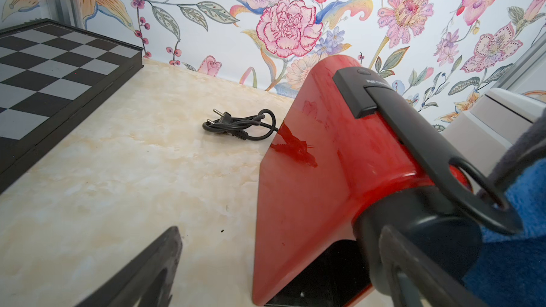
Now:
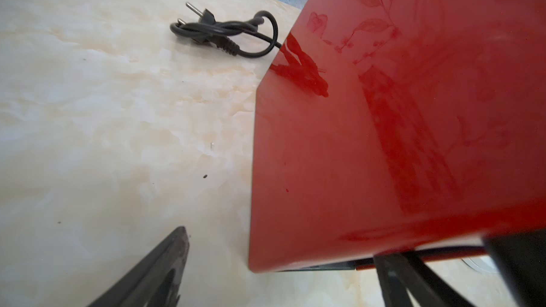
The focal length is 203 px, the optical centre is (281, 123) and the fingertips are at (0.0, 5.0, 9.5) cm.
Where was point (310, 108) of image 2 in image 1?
[302, 176]
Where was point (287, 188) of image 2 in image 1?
[283, 242]
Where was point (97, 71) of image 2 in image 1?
[155, 158]
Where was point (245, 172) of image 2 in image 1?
[251, 228]
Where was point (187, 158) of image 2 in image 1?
[210, 217]
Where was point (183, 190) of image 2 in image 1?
[207, 240]
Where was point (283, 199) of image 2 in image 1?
[280, 250]
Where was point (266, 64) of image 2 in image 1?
[267, 144]
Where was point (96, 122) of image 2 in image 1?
[153, 193]
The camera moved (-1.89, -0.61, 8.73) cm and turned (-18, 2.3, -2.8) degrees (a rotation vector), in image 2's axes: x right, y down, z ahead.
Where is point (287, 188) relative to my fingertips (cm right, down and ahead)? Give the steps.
Match in image 1: (283, 242)
Lens distortion: small, but non-square pixels can throw off triangulation
Estimated depth ~ 13.0 cm
Right of the camera ~ 0.3 cm
Down from the camera ~ 3.9 cm
Offset = (right, down, depth) - fingertips = (0.3, 3.9, 13.0) - (0.0, 5.0, 9.5) = (0.3, -1.1, 3.5) cm
If I closed now, would that point be between the fingertips? no
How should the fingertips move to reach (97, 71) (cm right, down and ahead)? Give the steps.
Match in image 1: (155, 158)
Lens distortion: small
Without the rotation = (155, 158) rotated by (18, -2.3, 2.8) degrees = (143, 87)
Parallax in x = 143 - 97 = 46 px
Pixels from centre = 143 - 281 = -138 px
Depth = (focal length * move right - pixels from centre * move ahead) / parallax = (203 * (-1.89) - (-138) * 8.73) / 46 = (-383.67 - (-1204.74)) / 46 = 821.07 / 46 = 17.8 cm
Right of the camera ~ -16.2 cm
Down from the camera ~ -4.3 cm
Offset = (right, down, depth) - fingertips = (-16.2, -4.3, 17.8) - (0.0, 5.0, 9.5) = (-16.2, -9.3, 8.3) cm
If I closed now, would that point be between the fingertips? no
